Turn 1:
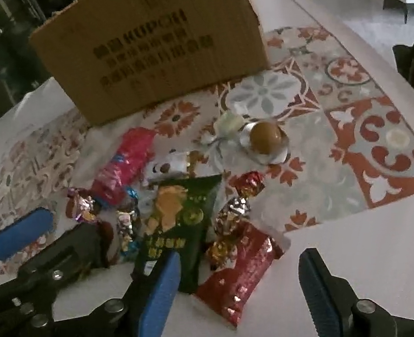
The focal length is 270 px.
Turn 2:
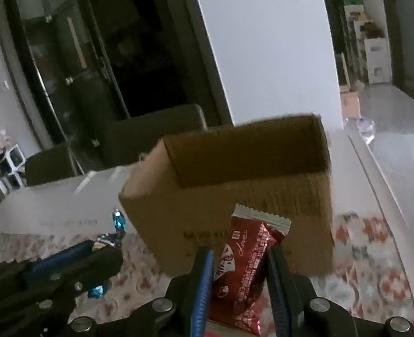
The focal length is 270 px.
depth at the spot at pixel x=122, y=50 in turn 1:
0.24 m
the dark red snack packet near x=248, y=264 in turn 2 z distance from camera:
0.11 m
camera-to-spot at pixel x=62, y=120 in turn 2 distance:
1.88 m
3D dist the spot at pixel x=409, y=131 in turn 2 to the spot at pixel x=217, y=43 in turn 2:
1.66 m
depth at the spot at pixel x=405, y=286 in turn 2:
0.22 m
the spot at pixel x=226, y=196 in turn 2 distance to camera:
0.25 m
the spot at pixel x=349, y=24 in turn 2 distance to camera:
2.95 m
